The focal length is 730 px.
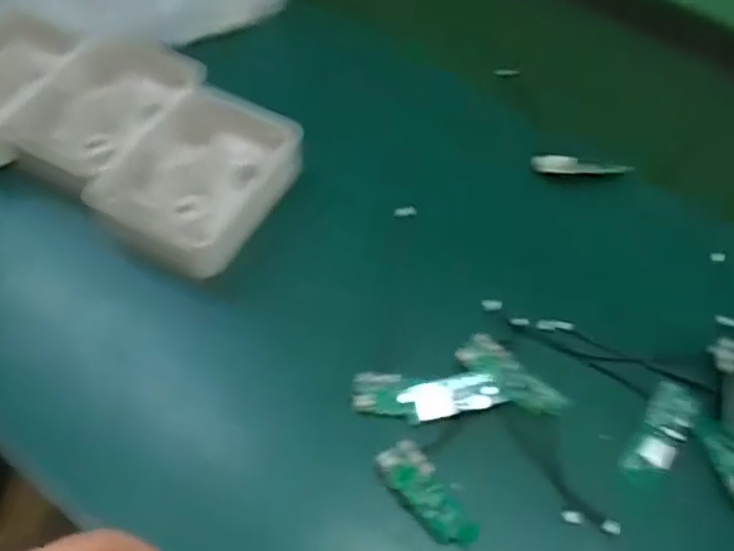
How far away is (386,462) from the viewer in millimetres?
428

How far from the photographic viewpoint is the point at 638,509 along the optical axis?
424 mm

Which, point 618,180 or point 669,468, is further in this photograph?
point 618,180

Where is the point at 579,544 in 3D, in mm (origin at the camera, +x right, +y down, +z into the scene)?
(121, 153, 418)

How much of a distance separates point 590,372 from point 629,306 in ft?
0.32

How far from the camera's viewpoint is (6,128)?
1.680 ft

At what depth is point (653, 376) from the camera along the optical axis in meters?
0.47

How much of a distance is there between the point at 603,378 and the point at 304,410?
0.20 meters

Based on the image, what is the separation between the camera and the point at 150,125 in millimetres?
524

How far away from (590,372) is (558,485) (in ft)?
0.26

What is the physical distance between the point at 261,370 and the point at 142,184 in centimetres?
15.7

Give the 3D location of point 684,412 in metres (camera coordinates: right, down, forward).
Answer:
(0.195, 0.084, 0.452)

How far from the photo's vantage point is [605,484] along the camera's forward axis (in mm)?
431

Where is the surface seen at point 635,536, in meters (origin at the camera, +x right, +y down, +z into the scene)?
(0.152, 0.148, 0.416)

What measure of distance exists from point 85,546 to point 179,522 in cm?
13.1

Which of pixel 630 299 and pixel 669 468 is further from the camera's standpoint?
pixel 630 299

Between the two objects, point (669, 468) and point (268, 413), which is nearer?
point (669, 468)

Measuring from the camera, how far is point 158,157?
52.6 cm

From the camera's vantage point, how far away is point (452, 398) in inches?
17.79

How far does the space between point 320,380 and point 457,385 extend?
0.12 m

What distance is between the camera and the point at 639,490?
0.43 metres
